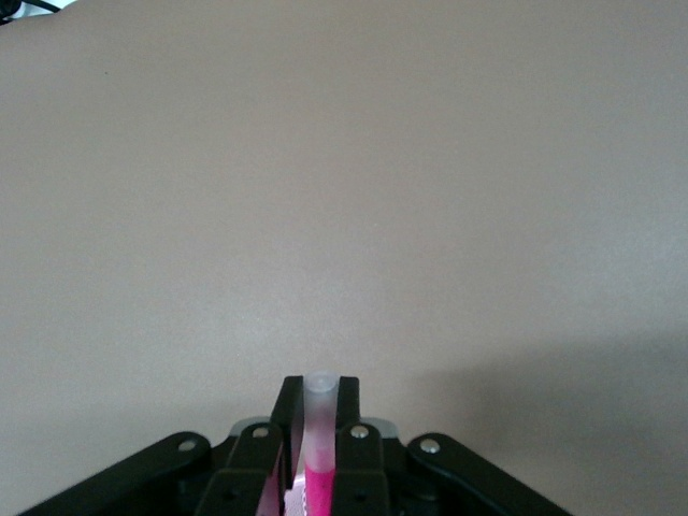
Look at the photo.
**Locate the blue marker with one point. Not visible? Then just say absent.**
absent

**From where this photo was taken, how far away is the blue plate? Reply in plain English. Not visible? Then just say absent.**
absent

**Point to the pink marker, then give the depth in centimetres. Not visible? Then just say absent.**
(x=319, y=479), 16.0 cm

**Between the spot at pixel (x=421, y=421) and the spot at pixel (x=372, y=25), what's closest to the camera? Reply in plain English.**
That's the spot at pixel (x=421, y=421).

